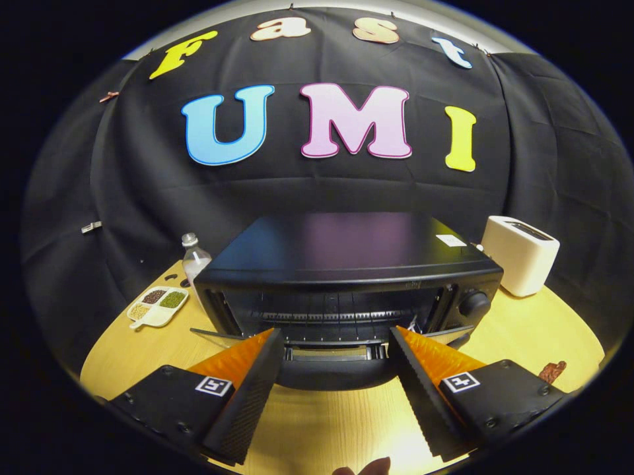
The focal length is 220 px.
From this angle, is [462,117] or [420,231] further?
[462,117]

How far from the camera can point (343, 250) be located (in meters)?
0.220

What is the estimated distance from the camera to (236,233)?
2.280 feet

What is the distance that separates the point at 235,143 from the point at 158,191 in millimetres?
326

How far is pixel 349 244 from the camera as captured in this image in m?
0.232

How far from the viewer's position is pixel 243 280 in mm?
179

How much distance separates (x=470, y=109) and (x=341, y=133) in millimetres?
551

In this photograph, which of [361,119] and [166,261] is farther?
[166,261]

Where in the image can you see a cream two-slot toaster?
(522, 253)

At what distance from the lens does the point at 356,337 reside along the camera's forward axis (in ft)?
0.921

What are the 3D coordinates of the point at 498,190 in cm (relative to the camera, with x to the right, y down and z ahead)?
(75.6, -23.9, 64.9)

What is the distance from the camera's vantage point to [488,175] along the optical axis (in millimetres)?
625

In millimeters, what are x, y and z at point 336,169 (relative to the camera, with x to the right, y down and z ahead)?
(56, -237, 628)

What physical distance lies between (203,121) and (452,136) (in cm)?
85.1

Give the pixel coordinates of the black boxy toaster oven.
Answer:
(346, 283)

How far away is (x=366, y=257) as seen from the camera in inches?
7.98

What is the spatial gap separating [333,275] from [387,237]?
3.97 inches

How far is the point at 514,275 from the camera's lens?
319 mm

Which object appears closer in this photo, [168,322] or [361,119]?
[168,322]

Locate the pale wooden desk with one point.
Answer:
(326, 429)

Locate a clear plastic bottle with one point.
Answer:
(194, 257)
